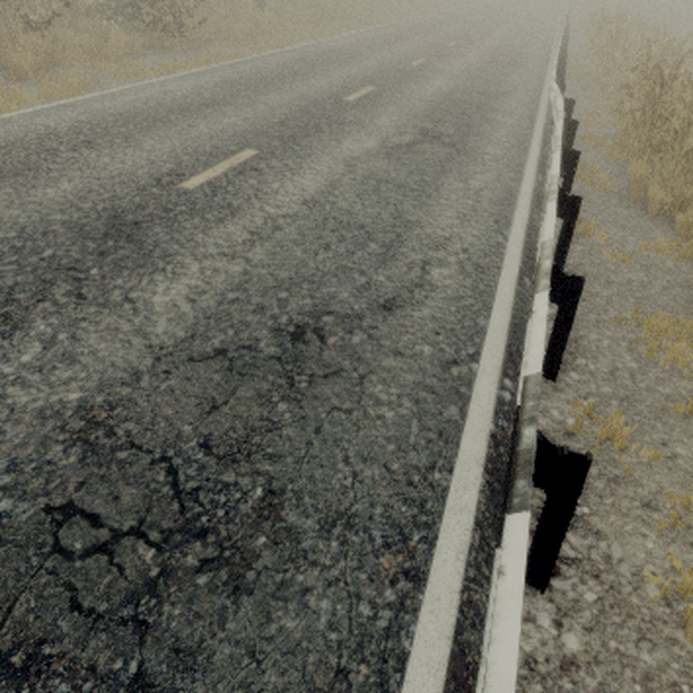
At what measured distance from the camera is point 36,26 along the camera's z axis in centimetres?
1253

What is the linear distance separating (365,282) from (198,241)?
1.59 meters

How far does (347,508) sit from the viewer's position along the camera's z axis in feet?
11.1

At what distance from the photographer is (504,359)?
483cm

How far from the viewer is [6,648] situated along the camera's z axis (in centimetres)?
264

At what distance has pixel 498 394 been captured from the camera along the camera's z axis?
14.5 ft

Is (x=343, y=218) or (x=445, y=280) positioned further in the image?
(x=343, y=218)

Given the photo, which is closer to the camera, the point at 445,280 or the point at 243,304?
the point at 243,304

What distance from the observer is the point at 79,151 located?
7829 millimetres

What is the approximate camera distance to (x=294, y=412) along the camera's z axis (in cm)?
400

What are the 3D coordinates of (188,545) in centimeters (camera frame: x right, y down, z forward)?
(-73, 94, 311)

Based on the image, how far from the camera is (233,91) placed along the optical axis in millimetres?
11640

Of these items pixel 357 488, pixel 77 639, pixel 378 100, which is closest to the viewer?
pixel 77 639

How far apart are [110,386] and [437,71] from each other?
14.7m

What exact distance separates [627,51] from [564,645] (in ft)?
61.7

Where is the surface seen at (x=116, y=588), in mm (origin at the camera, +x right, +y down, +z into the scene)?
(-981, 1049, 2894)

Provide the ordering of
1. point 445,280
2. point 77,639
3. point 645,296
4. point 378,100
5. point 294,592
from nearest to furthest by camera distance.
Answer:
1. point 77,639
2. point 294,592
3. point 445,280
4. point 645,296
5. point 378,100

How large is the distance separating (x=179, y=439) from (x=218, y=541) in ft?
2.52

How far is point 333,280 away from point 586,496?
2.79 metres

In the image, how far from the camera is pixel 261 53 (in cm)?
1619

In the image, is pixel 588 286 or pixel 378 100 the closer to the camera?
pixel 588 286

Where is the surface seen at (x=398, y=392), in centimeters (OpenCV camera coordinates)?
(37, 31, 428)

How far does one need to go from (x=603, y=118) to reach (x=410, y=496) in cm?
1386
